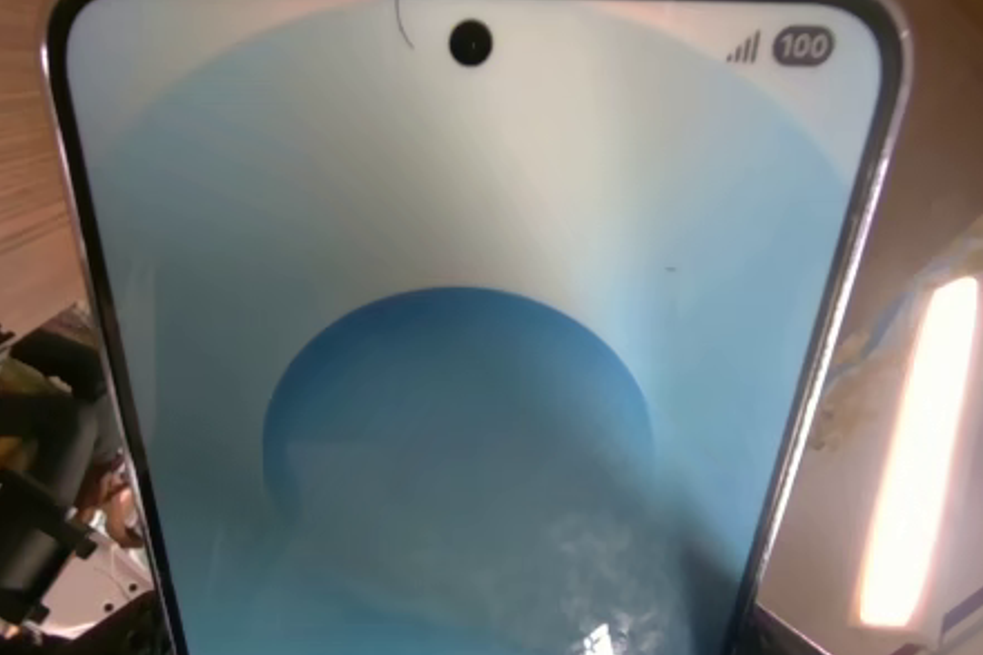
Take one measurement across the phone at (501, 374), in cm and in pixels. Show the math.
Physical size ≈ 7.3 cm
Endpoints: (109, 371), (820, 377)
Size in pixels = √((820 − 109)² + (377 − 371)²) = 711 px
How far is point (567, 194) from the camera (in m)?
0.07
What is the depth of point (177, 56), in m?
0.06
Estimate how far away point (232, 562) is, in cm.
8.3
